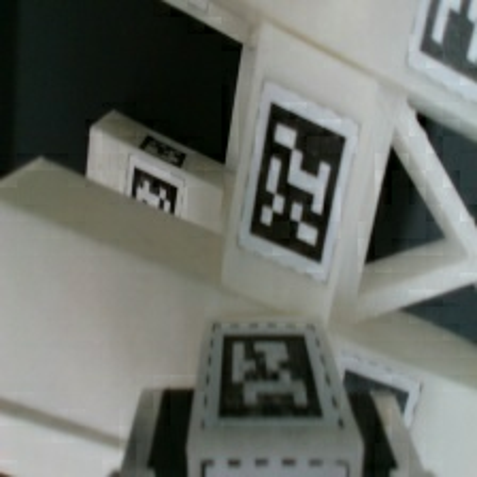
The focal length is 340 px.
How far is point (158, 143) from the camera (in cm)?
17.0
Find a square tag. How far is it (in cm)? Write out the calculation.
Position in the image: (303, 152)
Endpoints: (250, 172), (344, 192)
Span in pixels = √((344 - 250)² + (192 - 172)²) = 96 px
Actual span ≈ 2.5 cm
Depth = focal length · actual span / span in pixels = 340 · 2.5 / 96 = 8.9 cm
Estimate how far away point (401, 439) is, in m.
0.07
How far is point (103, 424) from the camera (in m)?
0.09
